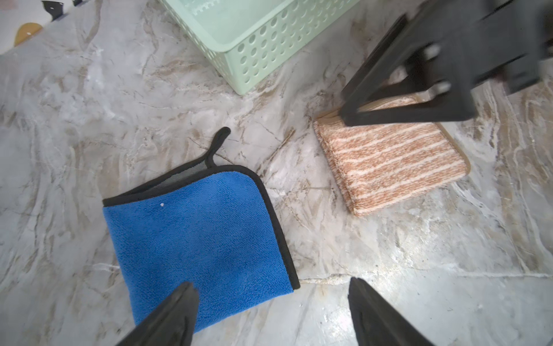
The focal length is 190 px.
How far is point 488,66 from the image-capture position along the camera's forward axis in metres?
0.105

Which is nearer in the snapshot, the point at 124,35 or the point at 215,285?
the point at 215,285

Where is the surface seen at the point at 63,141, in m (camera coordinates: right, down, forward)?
(-0.274, -0.043, 0.251)

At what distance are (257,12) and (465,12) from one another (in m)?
0.266

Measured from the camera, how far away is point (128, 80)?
269mm

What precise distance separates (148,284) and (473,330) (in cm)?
32.8

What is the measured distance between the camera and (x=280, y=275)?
19.2cm

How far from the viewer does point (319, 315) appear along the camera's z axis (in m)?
0.203

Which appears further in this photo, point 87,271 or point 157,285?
point 87,271

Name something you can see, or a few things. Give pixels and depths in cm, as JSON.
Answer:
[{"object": "blue cloth", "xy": [203, 240], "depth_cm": 20.1}, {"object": "mint basket", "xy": [269, 44], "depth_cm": 21.0}]

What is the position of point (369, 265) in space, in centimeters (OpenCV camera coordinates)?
(10.5, 9.1, 21.1)

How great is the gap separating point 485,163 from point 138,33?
19.40 inches

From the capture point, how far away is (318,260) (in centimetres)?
21.4

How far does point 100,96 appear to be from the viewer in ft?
0.867

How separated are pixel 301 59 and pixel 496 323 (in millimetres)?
355

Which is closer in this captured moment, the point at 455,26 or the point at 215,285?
the point at 455,26

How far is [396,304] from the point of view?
203 millimetres

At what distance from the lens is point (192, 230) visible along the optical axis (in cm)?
20.5
